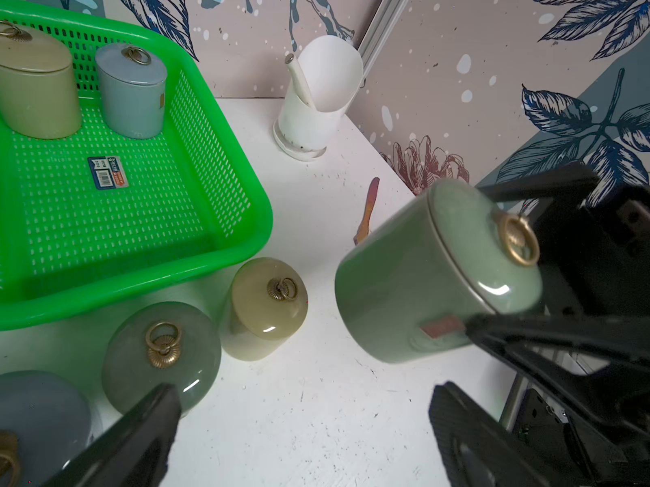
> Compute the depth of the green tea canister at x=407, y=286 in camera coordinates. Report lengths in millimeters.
134
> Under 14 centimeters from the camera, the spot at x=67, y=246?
No
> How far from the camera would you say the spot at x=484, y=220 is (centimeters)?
12.9
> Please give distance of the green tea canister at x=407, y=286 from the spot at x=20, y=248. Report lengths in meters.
0.359
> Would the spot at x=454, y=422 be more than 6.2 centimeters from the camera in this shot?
Yes
